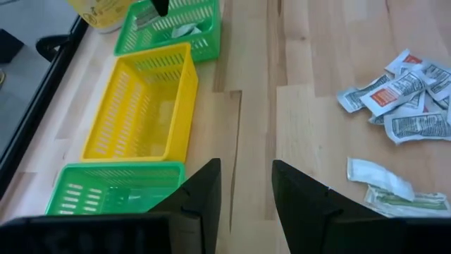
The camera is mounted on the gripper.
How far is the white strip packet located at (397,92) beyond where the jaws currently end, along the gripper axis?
About 4.8 inches along the axis.
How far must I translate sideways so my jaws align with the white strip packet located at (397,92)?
6.0 inches to the right, more or less.
